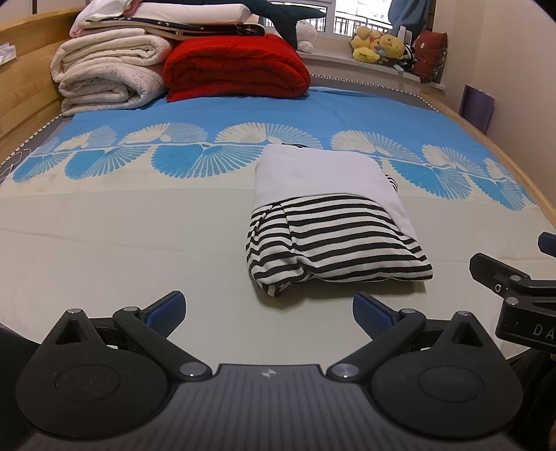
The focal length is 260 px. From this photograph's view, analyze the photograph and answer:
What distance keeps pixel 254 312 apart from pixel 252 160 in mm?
363

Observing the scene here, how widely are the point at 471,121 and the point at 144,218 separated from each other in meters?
1.643

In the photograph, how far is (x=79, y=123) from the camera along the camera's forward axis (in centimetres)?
75.5

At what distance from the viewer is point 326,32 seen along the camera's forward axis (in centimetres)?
170.4

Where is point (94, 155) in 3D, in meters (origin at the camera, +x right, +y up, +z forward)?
(-0.499, 0.214, 0.576)

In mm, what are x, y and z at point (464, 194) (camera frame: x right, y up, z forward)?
(493, 98, 526)

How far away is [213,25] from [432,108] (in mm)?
1166

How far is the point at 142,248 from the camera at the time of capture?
36.3 cm

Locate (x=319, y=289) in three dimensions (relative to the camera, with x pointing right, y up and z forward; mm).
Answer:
(61, -74, 327)

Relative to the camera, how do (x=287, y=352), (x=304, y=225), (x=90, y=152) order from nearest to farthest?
(x=287, y=352), (x=304, y=225), (x=90, y=152)

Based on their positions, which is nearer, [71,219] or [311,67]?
[71,219]

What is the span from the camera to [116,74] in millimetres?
738

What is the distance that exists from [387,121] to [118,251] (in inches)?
36.60

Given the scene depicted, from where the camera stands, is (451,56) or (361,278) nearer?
(361,278)

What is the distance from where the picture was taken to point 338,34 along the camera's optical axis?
5.574 ft

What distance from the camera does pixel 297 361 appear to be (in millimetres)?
259

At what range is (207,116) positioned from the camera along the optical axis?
29.64 inches

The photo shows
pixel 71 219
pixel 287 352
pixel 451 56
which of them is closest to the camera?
pixel 287 352

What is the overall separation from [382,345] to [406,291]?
30.2cm

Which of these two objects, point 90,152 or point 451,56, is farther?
point 451,56

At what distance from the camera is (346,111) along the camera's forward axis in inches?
33.64

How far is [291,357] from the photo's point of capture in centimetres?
26.3

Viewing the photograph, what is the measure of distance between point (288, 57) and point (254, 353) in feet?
3.120
